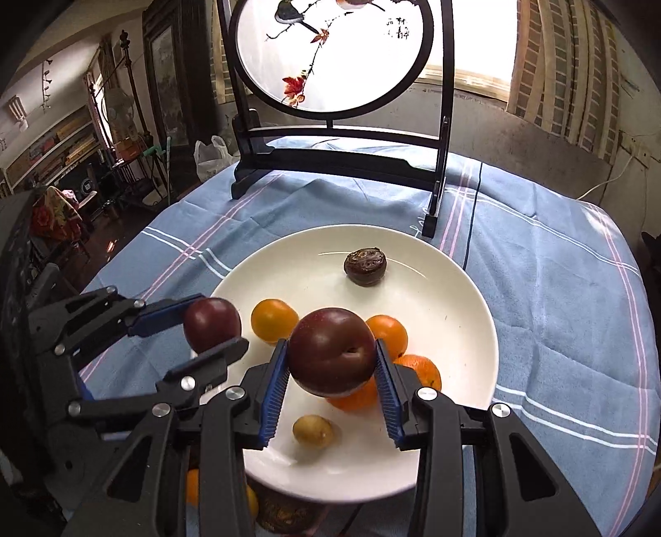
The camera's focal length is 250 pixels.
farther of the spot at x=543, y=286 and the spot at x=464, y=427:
the spot at x=543, y=286
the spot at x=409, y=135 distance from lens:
293 mm
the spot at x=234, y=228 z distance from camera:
328 mm
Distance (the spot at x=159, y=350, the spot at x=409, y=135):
405 mm
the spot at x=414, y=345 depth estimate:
206 mm
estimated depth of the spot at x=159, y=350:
223 mm
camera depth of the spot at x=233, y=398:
73 mm
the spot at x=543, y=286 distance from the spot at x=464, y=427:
281 mm
